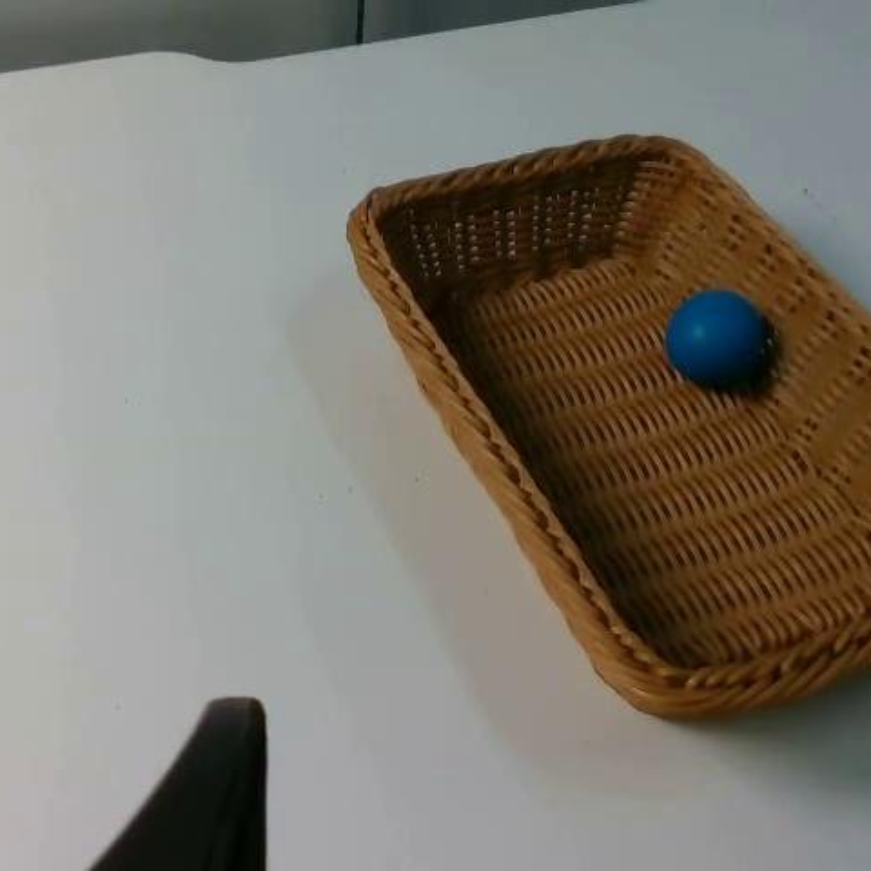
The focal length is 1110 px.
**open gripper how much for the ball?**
5 centimeters.

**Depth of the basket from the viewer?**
43 centimeters.

